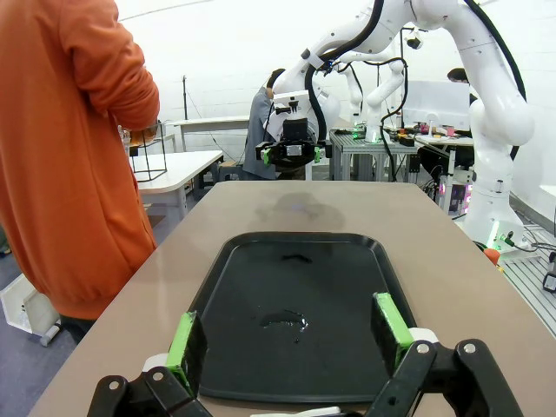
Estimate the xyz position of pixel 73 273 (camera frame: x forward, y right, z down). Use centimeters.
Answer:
(42.7, -35.0, 7.7)

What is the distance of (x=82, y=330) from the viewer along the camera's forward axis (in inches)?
19.61

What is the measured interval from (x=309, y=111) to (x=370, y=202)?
253mm

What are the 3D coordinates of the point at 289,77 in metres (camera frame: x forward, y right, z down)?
(0.708, 0.007, -0.362)

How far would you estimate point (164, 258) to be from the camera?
496mm

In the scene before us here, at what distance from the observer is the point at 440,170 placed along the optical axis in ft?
8.222

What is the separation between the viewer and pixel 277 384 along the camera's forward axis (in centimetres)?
27.3

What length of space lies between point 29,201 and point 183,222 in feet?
1.058

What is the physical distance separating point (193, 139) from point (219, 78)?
35.53 inches

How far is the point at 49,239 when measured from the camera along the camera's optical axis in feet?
1.279

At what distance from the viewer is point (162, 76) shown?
3773 mm

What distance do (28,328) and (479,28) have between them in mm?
2189

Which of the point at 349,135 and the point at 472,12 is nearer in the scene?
the point at 472,12

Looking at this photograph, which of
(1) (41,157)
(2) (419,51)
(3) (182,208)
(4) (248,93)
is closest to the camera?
(1) (41,157)

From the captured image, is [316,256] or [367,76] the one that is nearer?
[316,256]

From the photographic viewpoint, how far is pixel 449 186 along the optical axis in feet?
7.798

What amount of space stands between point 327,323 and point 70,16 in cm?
53.2

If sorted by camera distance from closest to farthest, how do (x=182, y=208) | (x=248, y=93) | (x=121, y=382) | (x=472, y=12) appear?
(x=121, y=382), (x=472, y=12), (x=182, y=208), (x=248, y=93)

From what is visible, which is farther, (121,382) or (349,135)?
(349,135)

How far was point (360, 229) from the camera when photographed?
0.587m

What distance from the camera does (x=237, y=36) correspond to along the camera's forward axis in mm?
3592

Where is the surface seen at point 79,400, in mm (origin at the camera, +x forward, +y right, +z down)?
(229, -208, 175)

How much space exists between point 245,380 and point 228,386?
0.72 inches
